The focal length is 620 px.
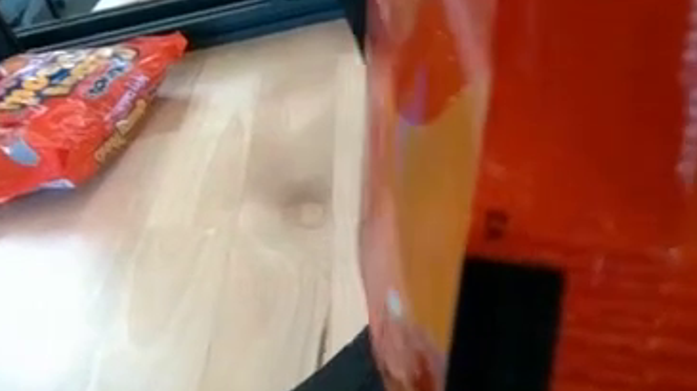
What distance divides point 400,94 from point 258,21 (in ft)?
1.320

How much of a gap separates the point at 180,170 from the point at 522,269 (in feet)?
1.001

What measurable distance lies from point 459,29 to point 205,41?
0.424 metres

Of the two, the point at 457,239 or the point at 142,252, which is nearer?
the point at 457,239

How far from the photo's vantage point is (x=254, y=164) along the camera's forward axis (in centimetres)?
32.4

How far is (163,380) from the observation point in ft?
0.756

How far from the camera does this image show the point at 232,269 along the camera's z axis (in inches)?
10.50

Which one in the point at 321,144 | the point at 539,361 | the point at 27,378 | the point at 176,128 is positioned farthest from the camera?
the point at 176,128

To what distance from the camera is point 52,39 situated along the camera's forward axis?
0.480 m

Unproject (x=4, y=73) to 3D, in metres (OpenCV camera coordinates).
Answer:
(-0.199, -0.072, 0.398)

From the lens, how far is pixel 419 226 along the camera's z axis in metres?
0.060

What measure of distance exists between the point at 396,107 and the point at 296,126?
0.916ft

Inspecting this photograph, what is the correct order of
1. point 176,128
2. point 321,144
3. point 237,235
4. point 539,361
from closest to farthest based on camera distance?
point 539,361 < point 237,235 < point 321,144 < point 176,128

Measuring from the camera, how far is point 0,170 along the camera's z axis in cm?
33.5

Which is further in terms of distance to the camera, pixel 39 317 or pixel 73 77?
pixel 73 77

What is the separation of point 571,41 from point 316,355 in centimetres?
18.7

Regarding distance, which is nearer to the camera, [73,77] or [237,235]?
[237,235]

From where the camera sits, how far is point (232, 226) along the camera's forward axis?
29.0 centimetres

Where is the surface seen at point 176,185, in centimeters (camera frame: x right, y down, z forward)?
(-8.4, -0.5, 32.8)

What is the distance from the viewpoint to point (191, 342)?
0.241 meters

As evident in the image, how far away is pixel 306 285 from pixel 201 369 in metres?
0.048

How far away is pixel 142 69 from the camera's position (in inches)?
15.40

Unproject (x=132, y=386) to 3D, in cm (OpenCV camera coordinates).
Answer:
(-7.5, 6.7, 23.2)
